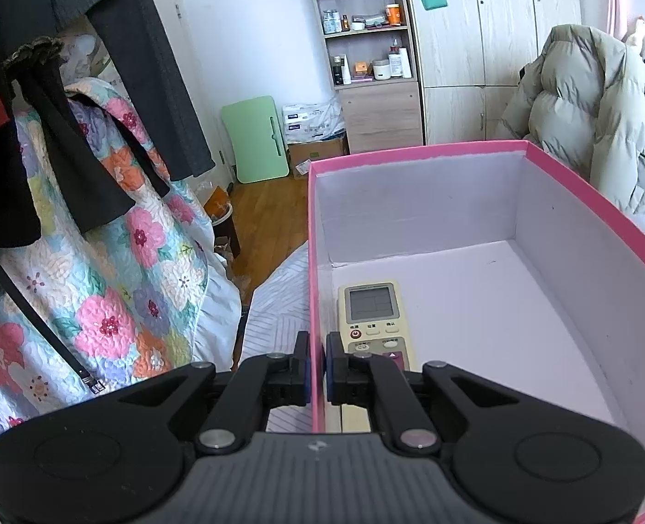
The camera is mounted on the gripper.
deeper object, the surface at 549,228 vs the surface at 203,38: the surface at 203,38
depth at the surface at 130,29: 57.8 centimeters
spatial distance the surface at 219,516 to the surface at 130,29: 91.0 centimeters
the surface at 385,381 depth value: 8.2 centimeters
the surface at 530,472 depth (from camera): 4.5 centimeters
